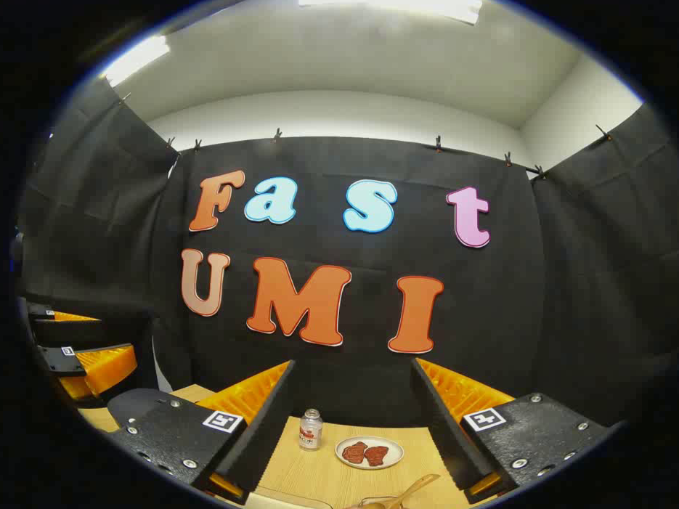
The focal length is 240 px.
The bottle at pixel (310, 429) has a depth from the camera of 44.3 centimeters.
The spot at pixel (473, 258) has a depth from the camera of 73.8 centimeters.
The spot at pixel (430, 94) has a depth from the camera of 152.6 centimeters.
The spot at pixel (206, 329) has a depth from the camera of 77.4 centimeters.
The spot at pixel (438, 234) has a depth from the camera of 77.7 centimeters.
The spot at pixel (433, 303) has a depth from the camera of 72.1 centimeters.
